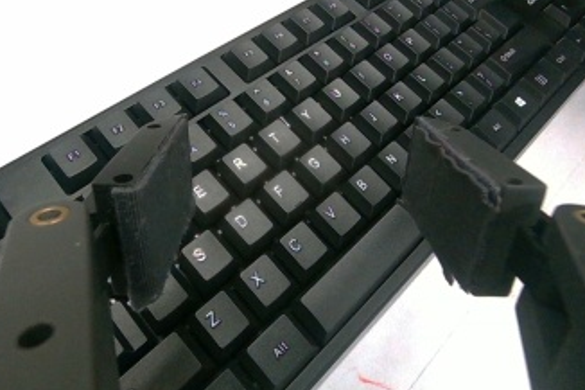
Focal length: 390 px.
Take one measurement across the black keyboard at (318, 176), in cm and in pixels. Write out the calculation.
True span: about 13.0 cm
Edge pixels: (241, 36), (386, 298)
Span in pixels = sqrt((386 - 241)^2 + (298 - 36)^2) = 299 px
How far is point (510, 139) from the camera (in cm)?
18.1
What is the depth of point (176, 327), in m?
0.124
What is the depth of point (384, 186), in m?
0.156
